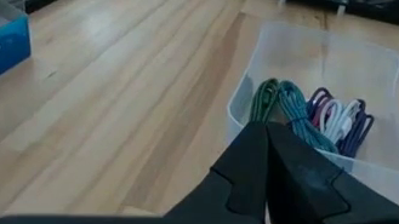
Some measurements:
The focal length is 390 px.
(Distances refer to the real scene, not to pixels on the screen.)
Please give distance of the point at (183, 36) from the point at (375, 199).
distance from the point at (183, 36) to the point at (375, 199) is roughly 46.8 cm
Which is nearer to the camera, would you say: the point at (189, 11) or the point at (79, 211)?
Out of the point at (189, 11) and the point at (79, 211), closest to the camera is the point at (79, 211).
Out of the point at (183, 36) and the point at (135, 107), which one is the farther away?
Checking the point at (183, 36) against the point at (135, 107), the farther from the camera turns out to be the point at (183, 36).
